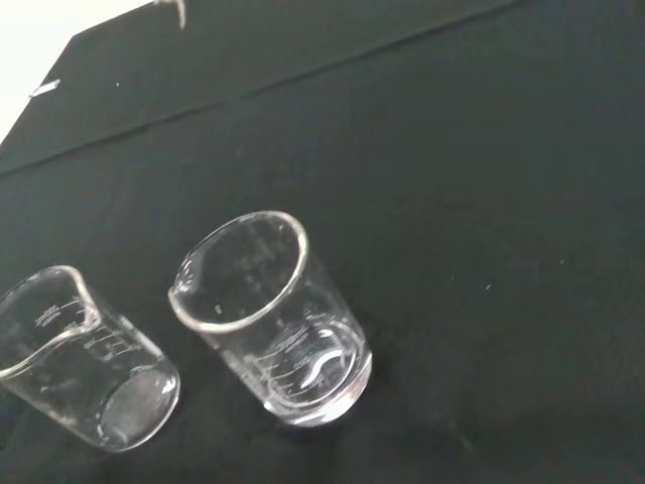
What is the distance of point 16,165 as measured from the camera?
68.7cm

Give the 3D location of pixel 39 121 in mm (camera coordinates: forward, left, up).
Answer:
(746, 342, 146)

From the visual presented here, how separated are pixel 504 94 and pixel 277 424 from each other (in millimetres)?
277

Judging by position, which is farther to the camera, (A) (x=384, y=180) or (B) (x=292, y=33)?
(B) (x=292, y=33)

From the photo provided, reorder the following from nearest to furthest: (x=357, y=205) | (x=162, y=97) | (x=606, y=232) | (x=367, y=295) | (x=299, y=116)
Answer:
(x=606, y=232)
(x=367, y=295)
(x=357, y=205)
(x=299, y=116)
(x=162, y=97)

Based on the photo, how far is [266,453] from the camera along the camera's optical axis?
1.062 feet

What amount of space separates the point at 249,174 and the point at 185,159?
0.283 ft

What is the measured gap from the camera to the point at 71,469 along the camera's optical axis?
0.369 m

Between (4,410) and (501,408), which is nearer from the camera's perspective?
(501,408)

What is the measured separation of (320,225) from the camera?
425 millimetres

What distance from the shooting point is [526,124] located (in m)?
0.411

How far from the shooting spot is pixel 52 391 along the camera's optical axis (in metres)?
0.318

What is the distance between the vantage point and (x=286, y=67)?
596mm

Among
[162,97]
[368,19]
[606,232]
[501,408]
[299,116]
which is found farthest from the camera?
[162,97]

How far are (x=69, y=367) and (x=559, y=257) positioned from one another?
0.263 m

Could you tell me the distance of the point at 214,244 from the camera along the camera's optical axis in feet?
1.005

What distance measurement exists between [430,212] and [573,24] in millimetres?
197

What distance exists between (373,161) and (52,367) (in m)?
0.252

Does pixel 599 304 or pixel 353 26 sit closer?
pixel 599 304

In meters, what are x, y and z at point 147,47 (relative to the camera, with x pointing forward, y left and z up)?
(0.768, 0.220, 0.242)

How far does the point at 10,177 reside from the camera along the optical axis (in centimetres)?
67.3

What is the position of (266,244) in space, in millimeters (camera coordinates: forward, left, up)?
(309, 30, -1)

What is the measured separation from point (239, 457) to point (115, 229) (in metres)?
0.267
